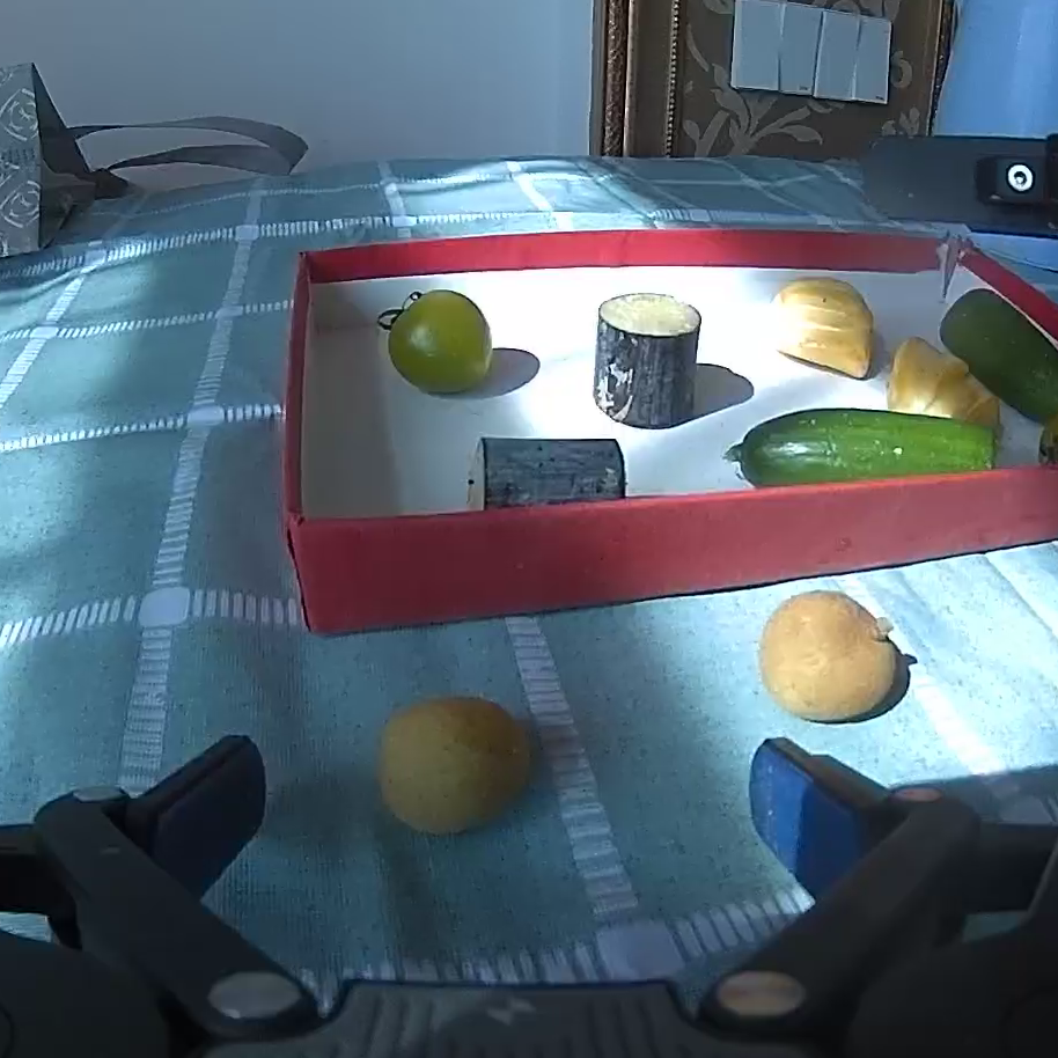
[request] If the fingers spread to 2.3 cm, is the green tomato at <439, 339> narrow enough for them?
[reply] no
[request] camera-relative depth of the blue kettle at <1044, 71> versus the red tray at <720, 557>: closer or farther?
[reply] farther
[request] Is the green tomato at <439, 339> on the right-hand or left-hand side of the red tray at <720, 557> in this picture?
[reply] left
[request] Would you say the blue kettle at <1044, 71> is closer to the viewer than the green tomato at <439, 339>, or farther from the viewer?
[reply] farther
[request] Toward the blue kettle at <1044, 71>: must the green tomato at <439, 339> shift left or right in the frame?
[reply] right
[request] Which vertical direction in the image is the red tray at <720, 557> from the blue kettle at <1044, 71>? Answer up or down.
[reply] down
